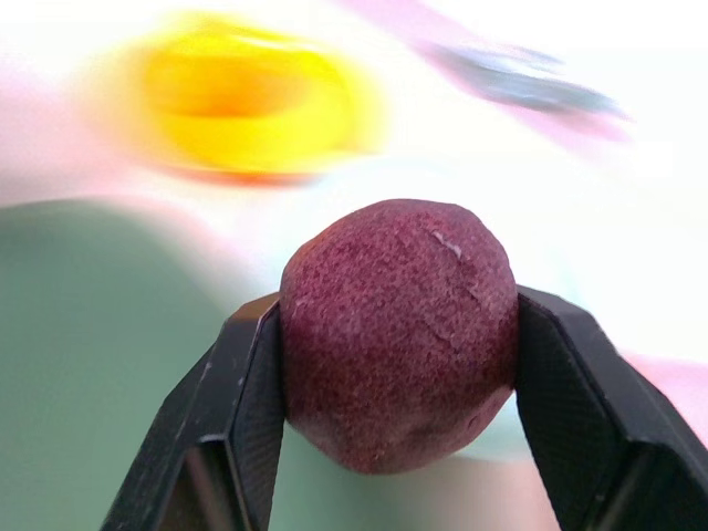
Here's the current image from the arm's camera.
viewer distance to pixel column 315, row 352: 78mm
measured depth of the maroon ball located at column 398, row 333: 76mm
pixel column 549, row 100 distance from lens: 450mm
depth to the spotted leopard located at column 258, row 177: No spotted leopard in view
